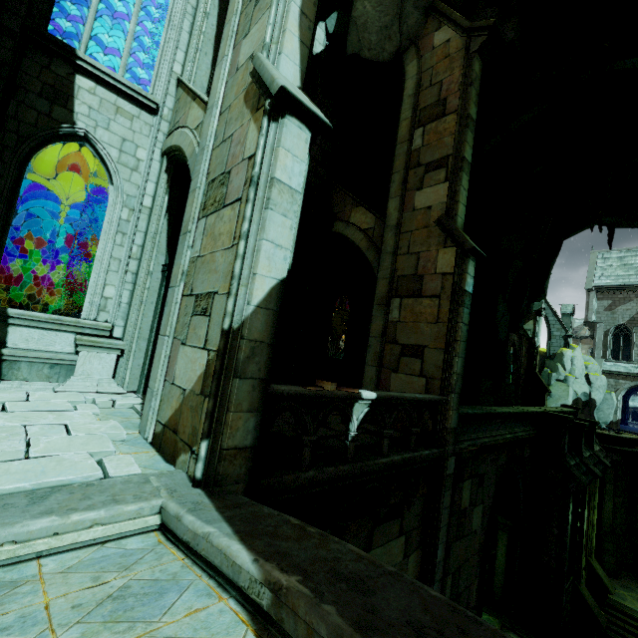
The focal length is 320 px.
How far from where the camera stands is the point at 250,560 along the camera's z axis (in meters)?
2.17

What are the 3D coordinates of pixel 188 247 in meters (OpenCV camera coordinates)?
(-2.21, -1.21, 5.41)

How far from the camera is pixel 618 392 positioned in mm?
34812

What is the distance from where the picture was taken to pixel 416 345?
8.50 meters

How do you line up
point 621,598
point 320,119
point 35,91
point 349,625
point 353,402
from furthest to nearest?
point 621,598 → point 35,91 → point 353,402 → point 320,119 → point 349,625

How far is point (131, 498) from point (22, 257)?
48.3 ft

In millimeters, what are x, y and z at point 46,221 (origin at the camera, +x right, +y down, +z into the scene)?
(-11492, -4097, 13445)

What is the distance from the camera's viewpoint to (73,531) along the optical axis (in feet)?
9.25

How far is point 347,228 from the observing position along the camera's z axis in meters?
11.3

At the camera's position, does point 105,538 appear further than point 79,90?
No

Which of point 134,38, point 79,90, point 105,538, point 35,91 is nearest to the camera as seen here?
point 105,538

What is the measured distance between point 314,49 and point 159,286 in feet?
34.8

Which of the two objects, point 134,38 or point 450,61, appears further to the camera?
point 134,38

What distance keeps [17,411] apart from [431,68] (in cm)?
1339

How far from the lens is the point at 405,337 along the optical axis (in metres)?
8.79

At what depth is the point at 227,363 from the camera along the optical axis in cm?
389

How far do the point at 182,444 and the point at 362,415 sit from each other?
9.78ft

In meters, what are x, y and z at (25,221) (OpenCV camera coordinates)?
(-11.97, -3.96, 13.01)

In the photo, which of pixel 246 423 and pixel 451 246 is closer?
pixel 246 423

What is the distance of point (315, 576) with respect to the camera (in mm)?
2012

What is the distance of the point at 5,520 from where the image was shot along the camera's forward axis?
8.64 feet

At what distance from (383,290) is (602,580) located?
22.1 m

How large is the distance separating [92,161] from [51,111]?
863 cm
